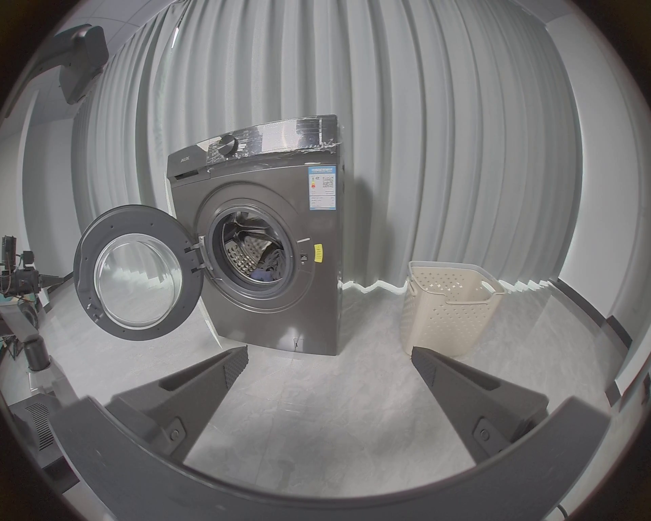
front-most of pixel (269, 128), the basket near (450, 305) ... Pixel (269, 128)
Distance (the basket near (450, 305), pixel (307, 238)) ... 531 millimetres
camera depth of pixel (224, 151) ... 386 millimetres
